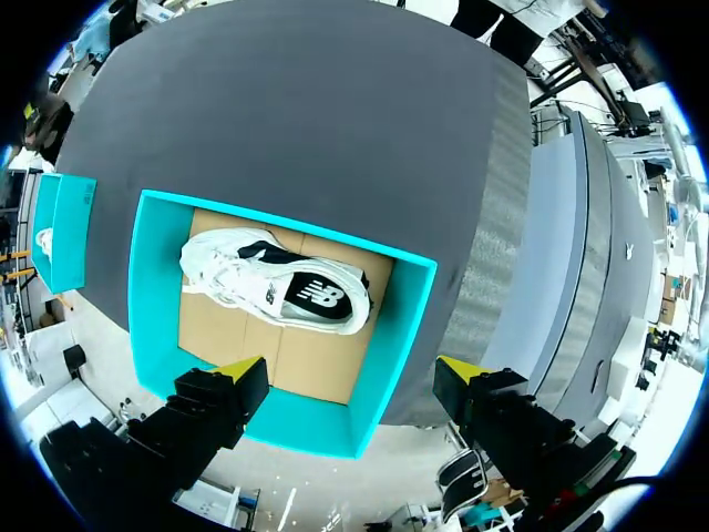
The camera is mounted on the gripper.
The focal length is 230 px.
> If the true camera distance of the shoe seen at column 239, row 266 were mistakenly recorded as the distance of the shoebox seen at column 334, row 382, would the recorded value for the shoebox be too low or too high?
too low
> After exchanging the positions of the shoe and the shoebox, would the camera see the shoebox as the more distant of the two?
no
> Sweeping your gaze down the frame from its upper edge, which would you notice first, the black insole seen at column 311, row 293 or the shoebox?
the black insole
